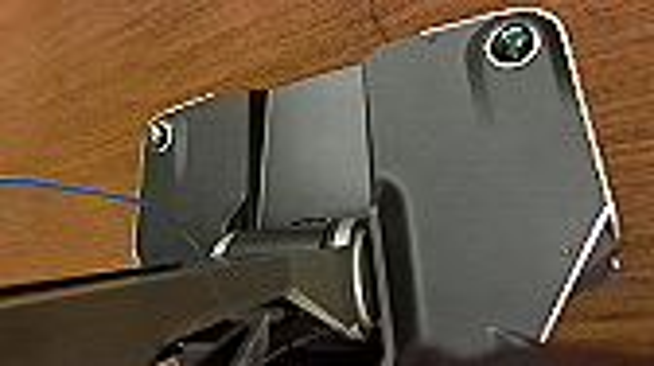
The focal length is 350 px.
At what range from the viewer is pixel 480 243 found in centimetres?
38.2

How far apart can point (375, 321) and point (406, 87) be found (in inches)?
10.96

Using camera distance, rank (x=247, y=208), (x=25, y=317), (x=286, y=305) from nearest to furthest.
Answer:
(x=25, y=317) → (x=286, y=305) → (x=247, y=208)

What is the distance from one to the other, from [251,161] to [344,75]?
0.628 ft

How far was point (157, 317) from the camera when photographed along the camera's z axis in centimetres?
16.9

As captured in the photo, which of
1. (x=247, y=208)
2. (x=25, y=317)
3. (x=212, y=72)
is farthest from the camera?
(x=212, y=72)

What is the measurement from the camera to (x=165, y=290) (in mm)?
174

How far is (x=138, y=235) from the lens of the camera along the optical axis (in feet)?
1.926

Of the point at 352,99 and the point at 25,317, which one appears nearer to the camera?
the point at 25,317

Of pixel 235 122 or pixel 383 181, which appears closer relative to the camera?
pixel 383 181

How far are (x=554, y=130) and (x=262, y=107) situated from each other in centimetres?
40.0

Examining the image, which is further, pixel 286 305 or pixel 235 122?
pixel 235 122

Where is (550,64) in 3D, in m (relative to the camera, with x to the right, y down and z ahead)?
(0.244, -0.129, 0.381)

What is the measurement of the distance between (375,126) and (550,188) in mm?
204

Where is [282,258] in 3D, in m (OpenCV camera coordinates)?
(-0.032, 0.056, 0.261)

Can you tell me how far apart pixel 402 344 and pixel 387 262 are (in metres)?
0.090

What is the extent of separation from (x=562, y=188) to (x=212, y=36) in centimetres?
84.1

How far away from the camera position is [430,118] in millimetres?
423

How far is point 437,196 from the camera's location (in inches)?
15.75

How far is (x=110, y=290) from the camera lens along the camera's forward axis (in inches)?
6.06

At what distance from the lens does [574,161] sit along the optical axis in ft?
1.175

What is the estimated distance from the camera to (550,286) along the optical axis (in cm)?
34.9

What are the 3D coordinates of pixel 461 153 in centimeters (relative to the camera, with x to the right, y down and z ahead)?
(15.4, -3.3, 40.2)
